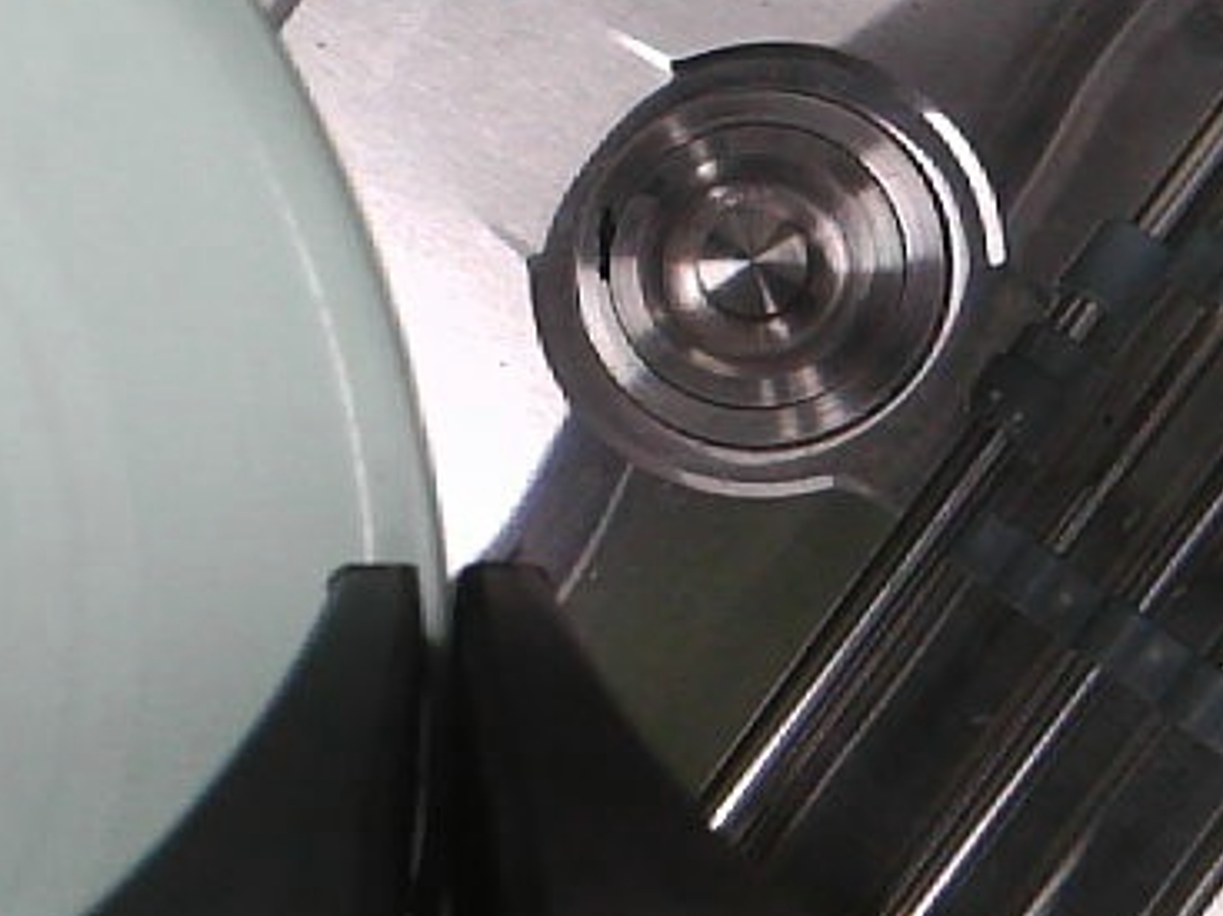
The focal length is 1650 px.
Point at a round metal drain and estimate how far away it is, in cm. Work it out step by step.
Position in the image: (754, 268)
Edges: (614, 444), (899, 88)
Apparent size = sqrt((899 - 614)**2 + (444 - 88)**2) = 456 px
Real size ~ 13.6 cm
Depth = focal length * real size / apparent size = 1650 * 13.6 / 456 = 49.2 cm
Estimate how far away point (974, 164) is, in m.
0.484
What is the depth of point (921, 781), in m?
0.375
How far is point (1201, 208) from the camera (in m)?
0.289
